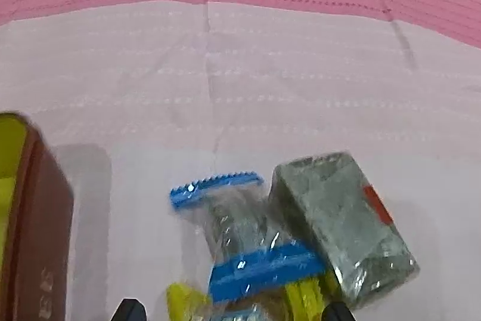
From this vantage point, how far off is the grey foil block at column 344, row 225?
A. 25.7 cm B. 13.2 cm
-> B
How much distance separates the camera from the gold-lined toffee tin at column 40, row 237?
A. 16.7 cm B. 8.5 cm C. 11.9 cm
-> C
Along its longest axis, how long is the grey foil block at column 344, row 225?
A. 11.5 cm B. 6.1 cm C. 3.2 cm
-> B
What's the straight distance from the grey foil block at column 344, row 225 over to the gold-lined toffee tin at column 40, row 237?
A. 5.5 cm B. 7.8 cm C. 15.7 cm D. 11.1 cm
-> D
